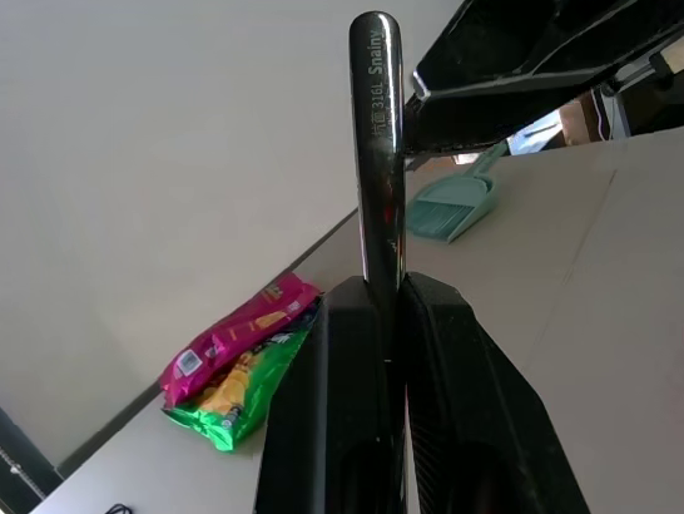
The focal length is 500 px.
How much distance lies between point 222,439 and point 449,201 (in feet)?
1.446

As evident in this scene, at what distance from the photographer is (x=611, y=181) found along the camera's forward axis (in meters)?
0.549

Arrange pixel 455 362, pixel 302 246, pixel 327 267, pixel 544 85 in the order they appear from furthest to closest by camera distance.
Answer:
pixel 302 246, pixel 327 267, pixel 544 85, pixel 455 362

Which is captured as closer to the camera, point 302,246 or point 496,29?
point 496,29

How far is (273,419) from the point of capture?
0.063 meters

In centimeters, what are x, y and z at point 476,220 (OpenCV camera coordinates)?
(17.8, -4.9, 65.4)

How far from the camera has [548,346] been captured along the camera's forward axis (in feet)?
1.240

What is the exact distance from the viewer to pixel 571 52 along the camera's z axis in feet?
0.272

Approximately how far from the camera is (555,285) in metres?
0.443

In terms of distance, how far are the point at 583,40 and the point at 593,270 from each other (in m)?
0.402

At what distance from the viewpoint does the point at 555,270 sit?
1.521 feet

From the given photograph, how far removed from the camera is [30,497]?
638 mm

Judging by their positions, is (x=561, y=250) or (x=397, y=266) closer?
(x=397, y=266)

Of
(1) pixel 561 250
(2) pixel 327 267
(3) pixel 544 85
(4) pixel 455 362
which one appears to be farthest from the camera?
(2) pixel 327 267

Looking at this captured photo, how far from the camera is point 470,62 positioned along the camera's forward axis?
0.088 meters

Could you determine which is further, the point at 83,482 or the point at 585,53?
the point at 83,482

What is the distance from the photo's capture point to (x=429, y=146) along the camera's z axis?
10.1cm

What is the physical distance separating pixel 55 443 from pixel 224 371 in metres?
0.319

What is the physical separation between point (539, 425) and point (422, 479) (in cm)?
1.8

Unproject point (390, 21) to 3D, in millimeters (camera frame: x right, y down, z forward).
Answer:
(9, -43, 89)

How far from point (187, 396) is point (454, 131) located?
500 millimetres

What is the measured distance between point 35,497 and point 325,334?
758 millimetres

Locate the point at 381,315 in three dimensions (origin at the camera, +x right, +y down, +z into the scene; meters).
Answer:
(0.007, 0.010, 0.089)
